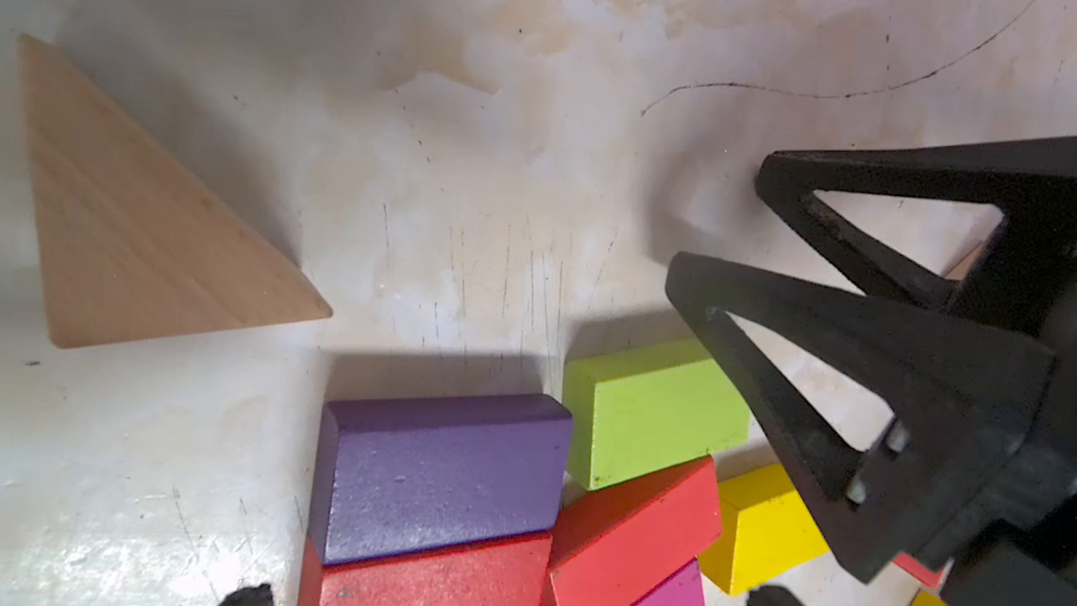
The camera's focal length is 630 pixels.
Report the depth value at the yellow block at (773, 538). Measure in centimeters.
21.3

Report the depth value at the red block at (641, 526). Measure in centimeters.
18.1

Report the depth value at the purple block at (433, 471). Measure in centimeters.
14.5

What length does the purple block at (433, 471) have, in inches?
2.4

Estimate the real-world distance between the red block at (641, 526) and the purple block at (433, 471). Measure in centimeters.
7.2

